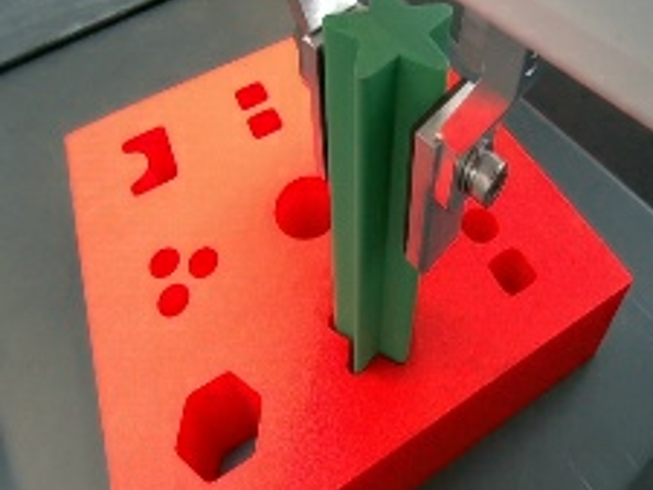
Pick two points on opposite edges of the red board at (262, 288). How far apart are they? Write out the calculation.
Physical span ≈ 23.7 cm
Opposite edges: (128, 107), (409, 487)
Span in the image = √((409 − 128)² + (487 − 107)²) = 473 px
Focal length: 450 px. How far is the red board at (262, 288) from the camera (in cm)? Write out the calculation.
Depth = focal length × physical span ÷ span in the image = 450 × 23.7 ÷ 473 = 22.5 cm
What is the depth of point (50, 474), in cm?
22.9
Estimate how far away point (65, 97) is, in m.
0.382
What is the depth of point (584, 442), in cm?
22.4
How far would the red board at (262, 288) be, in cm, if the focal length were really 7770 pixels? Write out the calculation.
Depth = focal length × physical span ÷ span in the image = 7770 × 23.7 ÷ 473 = 389.3 cm
